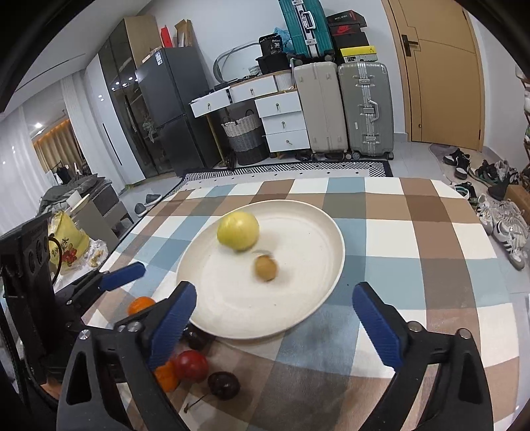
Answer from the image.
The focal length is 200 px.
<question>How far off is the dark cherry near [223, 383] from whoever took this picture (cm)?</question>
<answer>approx. 13.4 cm</answer>
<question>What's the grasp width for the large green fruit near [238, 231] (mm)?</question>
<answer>approx. 55 mm</answer>
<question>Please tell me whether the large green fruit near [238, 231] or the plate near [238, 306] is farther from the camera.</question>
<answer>the large green fruit</answer>
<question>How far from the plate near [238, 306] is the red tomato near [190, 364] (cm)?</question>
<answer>approx. 8.9 cm</answer>
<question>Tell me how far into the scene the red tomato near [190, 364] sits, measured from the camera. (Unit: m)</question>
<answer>approx. 0.147 m</answer>
